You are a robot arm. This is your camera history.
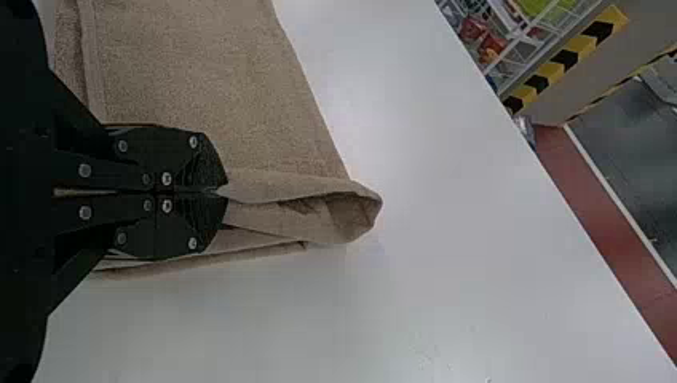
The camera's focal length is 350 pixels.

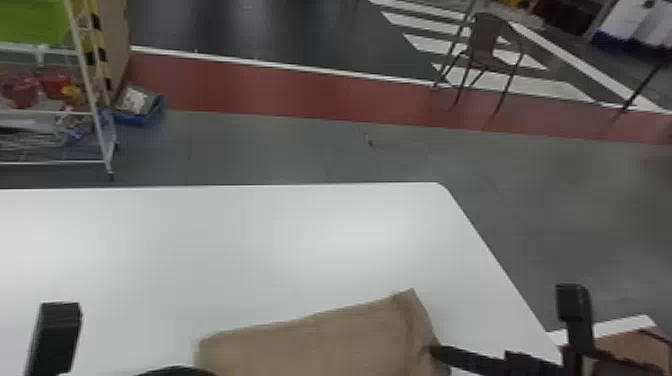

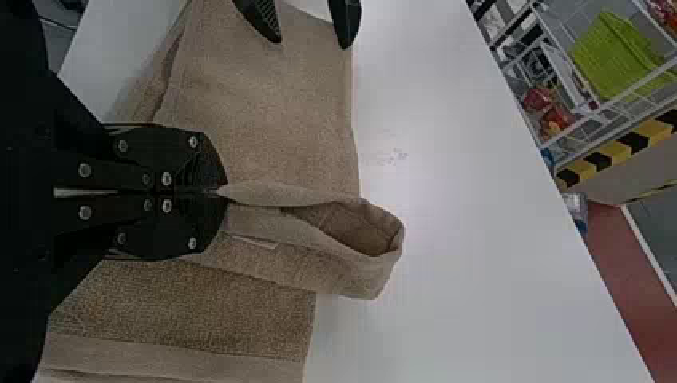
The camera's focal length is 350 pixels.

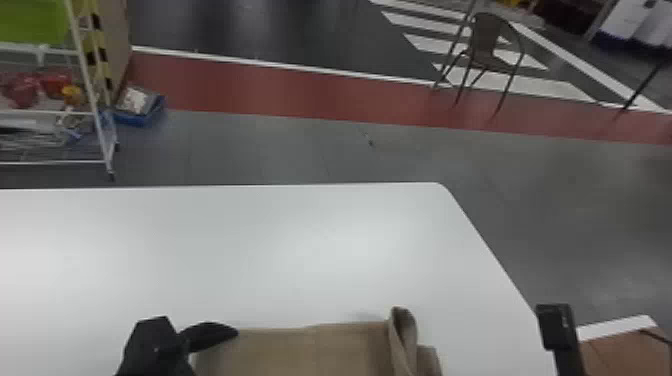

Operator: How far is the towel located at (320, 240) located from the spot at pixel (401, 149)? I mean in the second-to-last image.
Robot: From the towel located at (320, 240) to the spot at pixel (401, 149) it is 0.197 meters.
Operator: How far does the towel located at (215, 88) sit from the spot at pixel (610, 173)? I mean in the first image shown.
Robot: The distance of the spot at pixel (610, 173) from the towel located at (215, 88) is about 3.357 meters.
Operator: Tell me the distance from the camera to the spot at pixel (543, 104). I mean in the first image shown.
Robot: Seen from the camera, the spot at pixel (543, 104) lies at a depth of 2.366 meters.
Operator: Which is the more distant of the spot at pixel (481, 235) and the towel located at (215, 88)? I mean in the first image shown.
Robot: Depth comparison of the spot at pixel (481, 235) and the towel located at (215, 88): the farther is the spot at pixel (481, 235).
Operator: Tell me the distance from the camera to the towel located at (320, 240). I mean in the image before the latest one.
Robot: From the lens, the towel located at (320, 240) is about 0.229 meters away.
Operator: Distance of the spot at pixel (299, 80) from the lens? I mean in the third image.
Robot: As far as I can tell, the spot at pixel (299, 80) is 0.337 meters from the camera.
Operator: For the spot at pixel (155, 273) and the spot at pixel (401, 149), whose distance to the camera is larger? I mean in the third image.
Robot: Comparing how far the spot at pixel (155, 273) and the spot at pixel (401, 149) are from the camera, the farther is the spot at pixel (401, 149).
